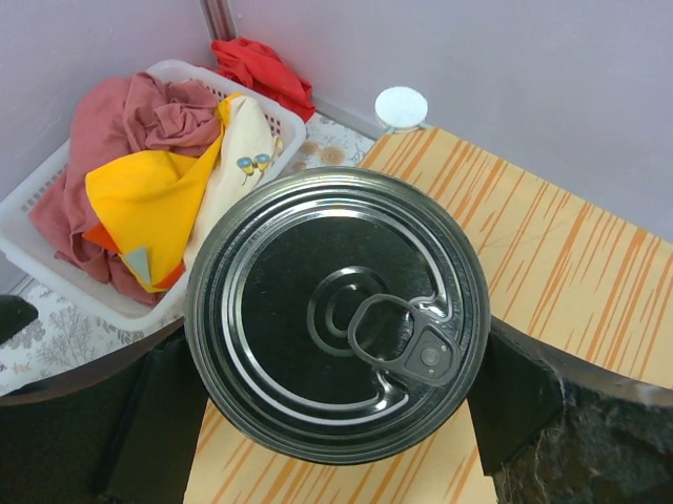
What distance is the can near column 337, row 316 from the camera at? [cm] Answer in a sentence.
The range from the camera to the can near column 337, row 316 is 12.0 cm.
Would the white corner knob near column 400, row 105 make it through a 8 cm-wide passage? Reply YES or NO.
YES
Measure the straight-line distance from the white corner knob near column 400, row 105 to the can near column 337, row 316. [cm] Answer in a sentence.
In the real scene, the white corner knob near column 400, row 105 and the can near column 337, row 316 are separated by 20.3 cm, point to point.
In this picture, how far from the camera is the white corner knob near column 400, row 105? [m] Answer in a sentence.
Measured from the camera, the white corner knob near column 400, row 105 is 0.278 m away.
